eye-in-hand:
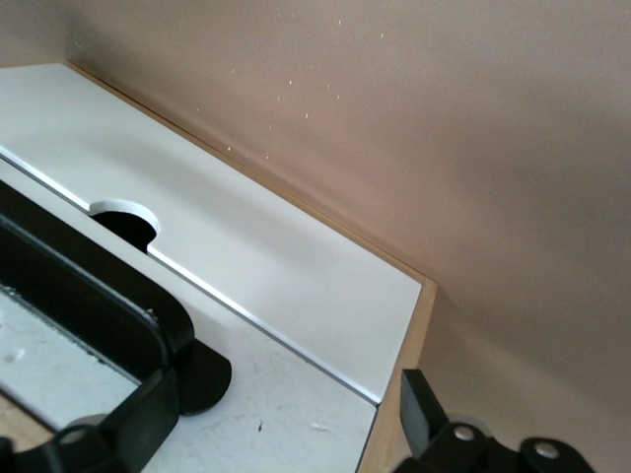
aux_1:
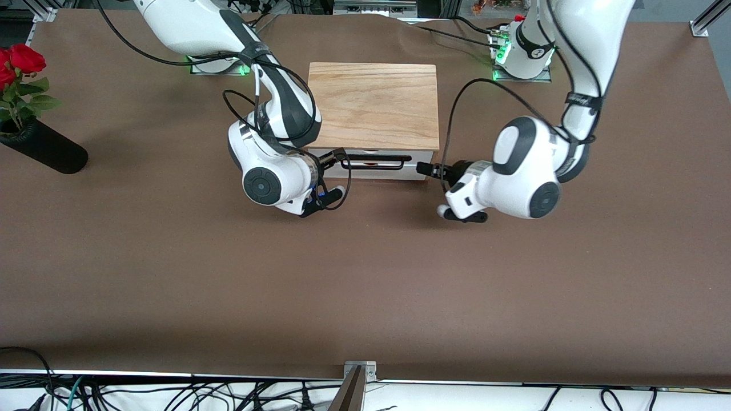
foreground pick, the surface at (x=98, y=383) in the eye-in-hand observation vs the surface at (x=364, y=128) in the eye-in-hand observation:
the surface at (x=98, y=383) in the eye-in-hand observation
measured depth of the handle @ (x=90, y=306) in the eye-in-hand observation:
0.142 m
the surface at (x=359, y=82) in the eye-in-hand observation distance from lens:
0.220 m
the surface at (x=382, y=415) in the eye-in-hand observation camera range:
0.169 m
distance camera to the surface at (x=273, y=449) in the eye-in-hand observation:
0.143 m
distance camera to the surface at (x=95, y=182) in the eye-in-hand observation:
0.206 m
